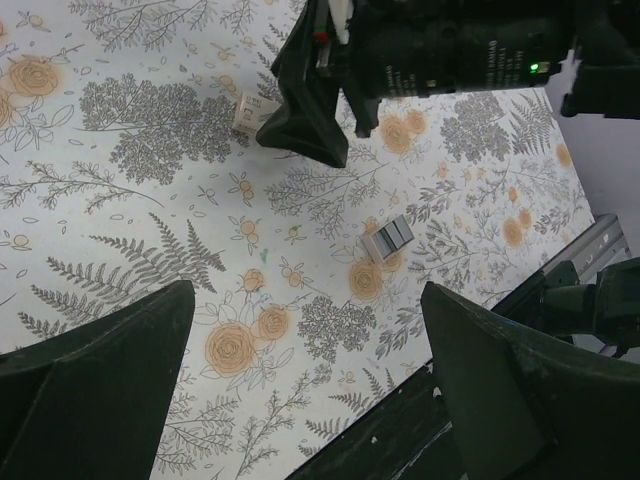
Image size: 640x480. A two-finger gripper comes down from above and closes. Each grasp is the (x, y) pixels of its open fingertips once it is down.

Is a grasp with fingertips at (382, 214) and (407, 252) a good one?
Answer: Yes

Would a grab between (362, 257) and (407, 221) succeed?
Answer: Yes

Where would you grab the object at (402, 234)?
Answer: [[375, 217], [399, 261]]

